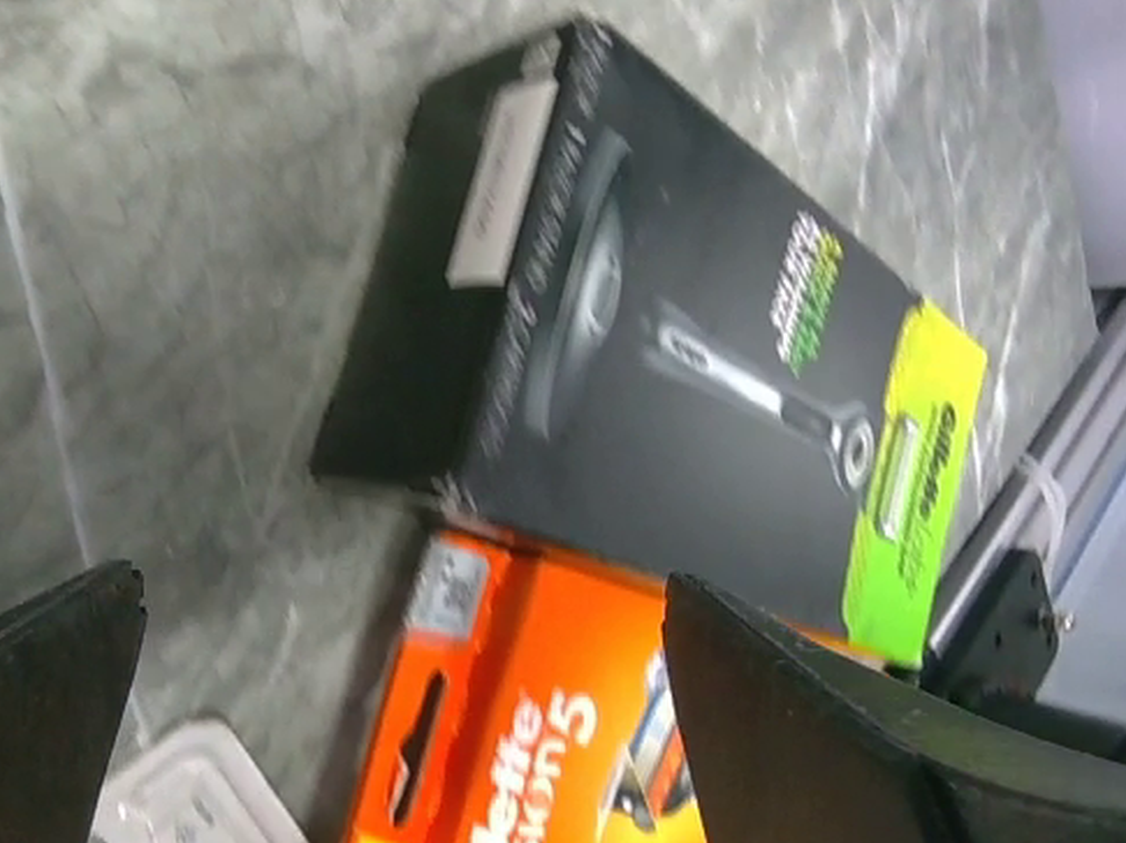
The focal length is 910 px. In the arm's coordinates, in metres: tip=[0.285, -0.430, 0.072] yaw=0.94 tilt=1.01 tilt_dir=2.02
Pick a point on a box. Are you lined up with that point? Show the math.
Box: at (629, 353)
Spot straight below the gripper: (252, 553)
Error right in the image ≈ 0.054 m
Error up in the image ≈ 0.042 m
Image right, in the arm's axes = (cos(yaw), sin(yaw)) = (cos(0.94), sin(0.94)) = (0.590, 0.808)
Image up, in the arm's axes = (-sin(yaw), cos(yaw)) = (-0.808, 0.590)
Move = error right × image right + error up × image up = 0.054 × (0.590, 0.808) + 0.042 × (-0.808, 0.590) = (-0.002, 0.068) m
Goal = tip + move = (0.285, -0.430) + (-0.002, 0.068) = (0.283, -0.362) m
Distance to move = √((-0.002)² + 0.068²) = 0.068 m
Lined up (within 0.02 m)? 0.068 ≥ 0.02, so no
